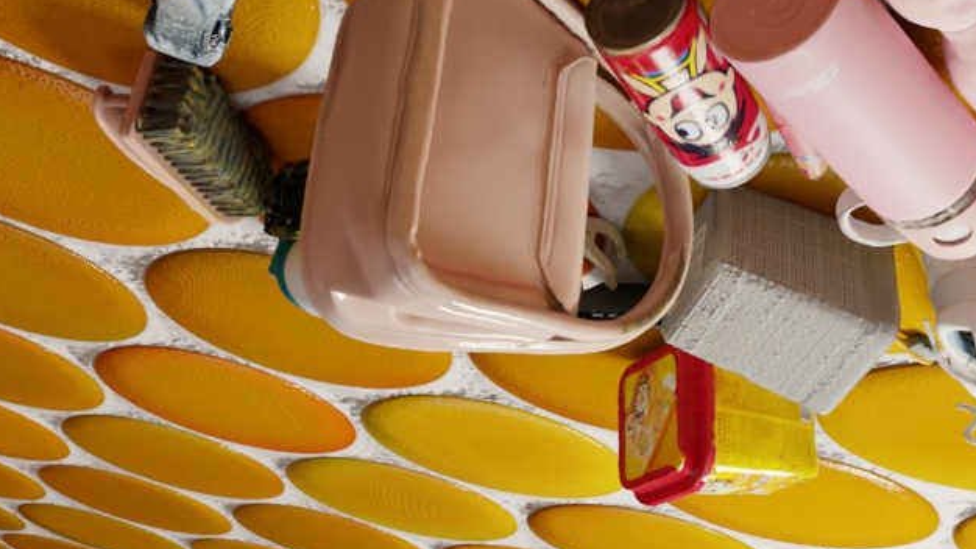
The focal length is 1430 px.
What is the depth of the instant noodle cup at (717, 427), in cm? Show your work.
Opposite edges: (618, 425), (814, 427)
True span parallel to the image plane: about 14.8 cm
Apparent span = sqrt((814 - 618)^2 + (427 - 425)^2) = 196 px
Distance from the camera = focal length * true span / apparent span = 1430 * 14.8 / 196 = 108.0 cm
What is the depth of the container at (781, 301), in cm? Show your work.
Opposite edges: (693, 238), (897, 334)
True span parallel to the image plane: about 13.5 cm
Apparent span = sqrt((897 - 693)^2 + (334 - 238)^2) = 225 px
Distance from the camera = focal length * true span / apparent span = 1430 * 13.5 / 225 = 85.8 cm
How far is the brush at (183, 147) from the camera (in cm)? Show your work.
Opposite edges: (135, 77), (264, 216)
True span parallel to the image plane: about 12.0 cm
Apparent span = sqrt((264 - 135)^2 + (216 - 77)^2) = 190 px
Distance from the camera = focal length * true span / apparent span = 1430 * 12.0 / 190 = 90.3 cm
